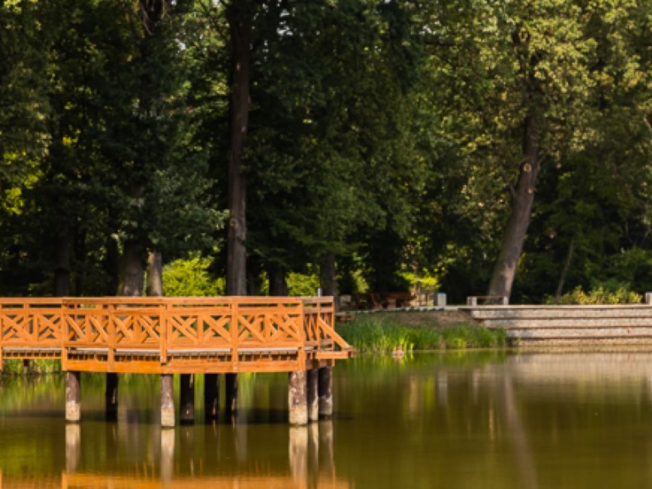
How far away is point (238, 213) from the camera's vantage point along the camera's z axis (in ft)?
155

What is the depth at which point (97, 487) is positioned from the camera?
20.9 meters

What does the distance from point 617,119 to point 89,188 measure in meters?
22.7

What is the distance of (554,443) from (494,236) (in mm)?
38379

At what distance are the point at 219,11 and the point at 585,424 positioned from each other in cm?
2611

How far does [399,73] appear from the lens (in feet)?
156

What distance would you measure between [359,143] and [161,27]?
9318 millimetres

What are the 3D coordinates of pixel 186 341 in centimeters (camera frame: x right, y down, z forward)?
(-227, 158, 2690)

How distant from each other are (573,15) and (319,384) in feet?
93.5

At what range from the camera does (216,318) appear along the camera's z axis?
2691 cm

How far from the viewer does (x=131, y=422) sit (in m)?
29.4

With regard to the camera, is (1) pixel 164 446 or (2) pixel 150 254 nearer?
(1) pixel 164 446

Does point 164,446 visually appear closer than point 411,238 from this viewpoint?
Yes

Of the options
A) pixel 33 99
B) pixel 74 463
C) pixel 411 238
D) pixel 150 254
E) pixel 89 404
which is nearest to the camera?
pixel 74 463

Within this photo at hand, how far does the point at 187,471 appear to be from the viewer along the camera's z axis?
22.5 metres

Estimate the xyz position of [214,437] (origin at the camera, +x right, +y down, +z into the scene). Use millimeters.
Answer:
(-1798, 3116, 26804)

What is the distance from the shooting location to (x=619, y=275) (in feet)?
213

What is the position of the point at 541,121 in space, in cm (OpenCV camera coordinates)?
(738, -423, 5766)

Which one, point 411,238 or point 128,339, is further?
point 411,238

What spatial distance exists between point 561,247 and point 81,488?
1912 inches

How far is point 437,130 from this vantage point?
60.5m

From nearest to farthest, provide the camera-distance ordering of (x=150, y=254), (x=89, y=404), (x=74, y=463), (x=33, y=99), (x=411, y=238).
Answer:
(x=74, y=463) < (x=89, y=404) < (x=33, y=99) < (x=150, y=254) < (x=411, y=238)

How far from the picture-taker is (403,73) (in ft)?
156
